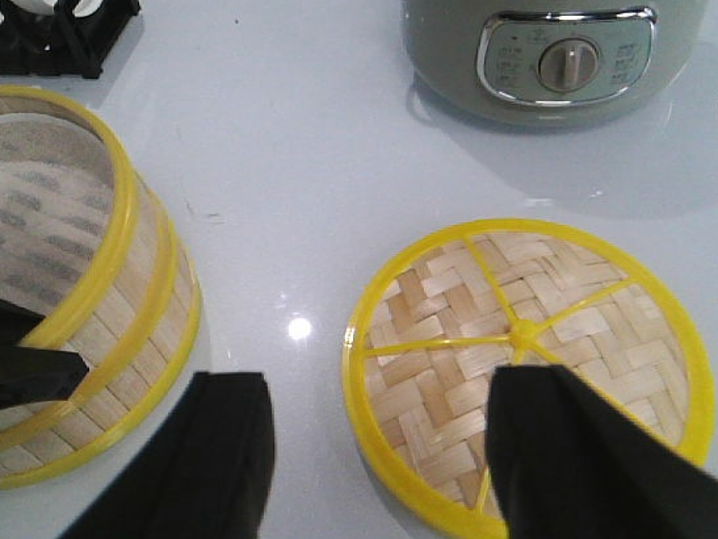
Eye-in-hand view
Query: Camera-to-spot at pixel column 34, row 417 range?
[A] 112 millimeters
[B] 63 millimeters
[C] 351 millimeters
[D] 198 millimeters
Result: [C]
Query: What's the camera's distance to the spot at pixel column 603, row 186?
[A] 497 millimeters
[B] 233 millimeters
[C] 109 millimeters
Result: [A]
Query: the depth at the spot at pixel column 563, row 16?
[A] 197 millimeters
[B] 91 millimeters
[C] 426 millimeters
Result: [C]
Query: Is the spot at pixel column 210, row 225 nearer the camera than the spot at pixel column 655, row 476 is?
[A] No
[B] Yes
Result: [A]
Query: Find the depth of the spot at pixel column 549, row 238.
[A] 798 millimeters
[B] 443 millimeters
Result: [B]
